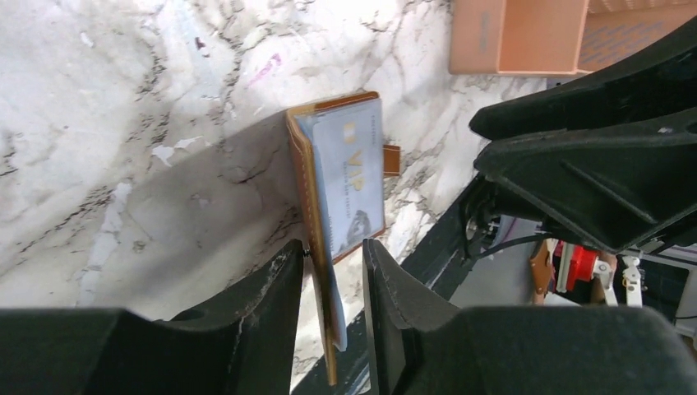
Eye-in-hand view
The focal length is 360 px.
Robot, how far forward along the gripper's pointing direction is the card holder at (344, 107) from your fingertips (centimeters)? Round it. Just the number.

9

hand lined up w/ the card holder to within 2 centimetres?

Yes

